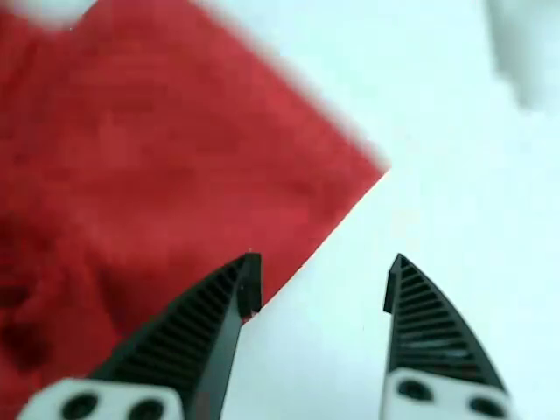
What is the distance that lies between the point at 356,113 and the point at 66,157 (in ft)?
0.372

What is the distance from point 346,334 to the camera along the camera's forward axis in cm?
17.1

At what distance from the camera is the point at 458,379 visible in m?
0.075

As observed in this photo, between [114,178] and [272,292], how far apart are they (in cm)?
8.1

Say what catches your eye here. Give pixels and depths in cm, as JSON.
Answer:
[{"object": "red shirt", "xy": [140, 166], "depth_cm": 16.3}]

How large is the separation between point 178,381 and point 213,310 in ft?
0.081

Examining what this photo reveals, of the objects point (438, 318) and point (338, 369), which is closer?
point (438, 318)

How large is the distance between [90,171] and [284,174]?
7.9 centimetres

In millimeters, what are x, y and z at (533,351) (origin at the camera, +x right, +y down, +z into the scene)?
(113, 63, 172)

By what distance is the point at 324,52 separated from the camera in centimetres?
13.3

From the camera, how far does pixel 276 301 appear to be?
16.7cm

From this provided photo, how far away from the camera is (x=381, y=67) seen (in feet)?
0.437

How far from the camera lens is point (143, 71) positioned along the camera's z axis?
14.8 centimetres

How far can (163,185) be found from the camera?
164 millimetres

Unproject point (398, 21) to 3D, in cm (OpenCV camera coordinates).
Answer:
(4.1, -5.9, 12.8)

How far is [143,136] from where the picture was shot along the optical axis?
159 millimetres

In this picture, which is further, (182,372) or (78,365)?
(78,365)
